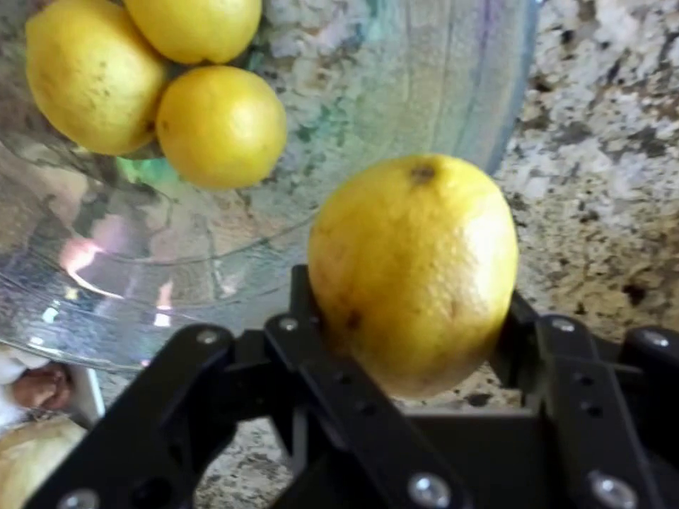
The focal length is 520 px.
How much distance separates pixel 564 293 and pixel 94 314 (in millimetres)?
290

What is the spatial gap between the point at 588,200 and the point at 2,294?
327 mm

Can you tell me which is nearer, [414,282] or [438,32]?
[414,282]

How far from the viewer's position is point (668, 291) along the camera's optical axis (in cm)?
35.3

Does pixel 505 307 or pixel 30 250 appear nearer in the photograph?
pixel 505 307

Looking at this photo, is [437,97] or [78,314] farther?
[78,314]

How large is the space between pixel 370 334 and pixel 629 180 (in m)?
0.252

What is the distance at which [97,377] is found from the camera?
0.355 m

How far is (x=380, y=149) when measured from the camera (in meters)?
0.296

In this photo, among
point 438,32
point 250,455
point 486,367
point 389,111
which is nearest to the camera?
point 438,32

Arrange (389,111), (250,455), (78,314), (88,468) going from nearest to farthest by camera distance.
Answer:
(88,468)
(78,314)
(389,111)
(250,455)

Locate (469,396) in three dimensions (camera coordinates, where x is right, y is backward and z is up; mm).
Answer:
(97, -400, -107)

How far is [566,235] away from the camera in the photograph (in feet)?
1.086

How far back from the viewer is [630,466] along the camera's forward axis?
0.076 m

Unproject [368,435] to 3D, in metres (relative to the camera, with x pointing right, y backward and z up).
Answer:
(0.004, -0.081, -0.028)

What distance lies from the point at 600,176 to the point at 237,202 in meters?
0.213

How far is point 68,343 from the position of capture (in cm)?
25.0

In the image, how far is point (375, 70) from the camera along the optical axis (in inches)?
10.77

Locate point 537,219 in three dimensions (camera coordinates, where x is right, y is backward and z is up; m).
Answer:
(0.120, -0.325, 0.021)

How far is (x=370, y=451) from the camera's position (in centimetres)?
7.7

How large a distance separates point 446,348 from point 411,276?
0.067ft

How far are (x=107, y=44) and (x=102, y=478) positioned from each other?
190 millimetres

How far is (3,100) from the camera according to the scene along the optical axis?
0.275m
